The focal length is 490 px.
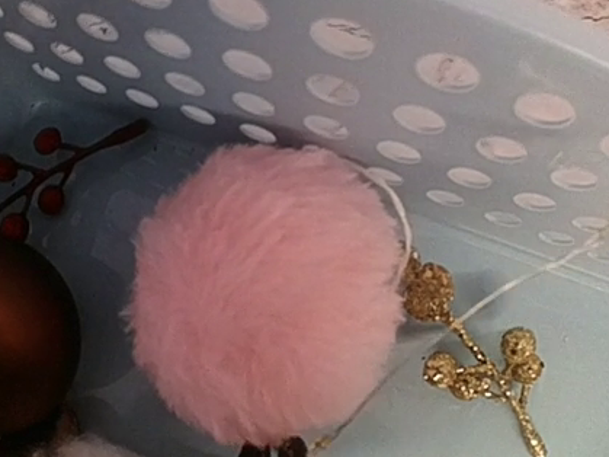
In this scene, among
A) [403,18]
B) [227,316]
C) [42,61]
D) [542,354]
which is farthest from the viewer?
[542,354]

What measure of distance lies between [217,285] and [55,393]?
2.12 inches

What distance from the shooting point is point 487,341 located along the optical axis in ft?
0.399

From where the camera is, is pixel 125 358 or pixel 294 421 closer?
pixel 294 421

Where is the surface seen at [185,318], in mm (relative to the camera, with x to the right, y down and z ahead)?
(-20, 15, 79)

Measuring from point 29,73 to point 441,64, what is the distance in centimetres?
10.7

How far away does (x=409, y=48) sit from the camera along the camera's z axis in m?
0.060

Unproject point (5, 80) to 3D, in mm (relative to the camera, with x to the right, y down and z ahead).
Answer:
(-80, -39, 110)

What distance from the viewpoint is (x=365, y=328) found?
82 millimetres

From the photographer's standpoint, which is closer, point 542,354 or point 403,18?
point 403,18

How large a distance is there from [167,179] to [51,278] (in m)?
0.042

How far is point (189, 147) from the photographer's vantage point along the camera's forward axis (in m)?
0.128

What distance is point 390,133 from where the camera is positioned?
0.281 feet

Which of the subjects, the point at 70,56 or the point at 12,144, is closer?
the point at 70,56

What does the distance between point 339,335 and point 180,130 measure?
7.0cm

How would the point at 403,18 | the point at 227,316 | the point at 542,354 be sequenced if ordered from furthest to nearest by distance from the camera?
the point at 542,354 → the point at 227,316 → the point at 403,18

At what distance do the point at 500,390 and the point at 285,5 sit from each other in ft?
0.351

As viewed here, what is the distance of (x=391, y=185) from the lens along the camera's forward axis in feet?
0.368

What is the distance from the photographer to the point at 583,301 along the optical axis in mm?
124

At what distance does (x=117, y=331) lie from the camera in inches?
4.82

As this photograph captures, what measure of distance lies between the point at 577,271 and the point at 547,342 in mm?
21

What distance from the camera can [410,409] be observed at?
4.73 inches

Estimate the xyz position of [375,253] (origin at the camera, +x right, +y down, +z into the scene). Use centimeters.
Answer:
(1.2, 0.4, 8.3)
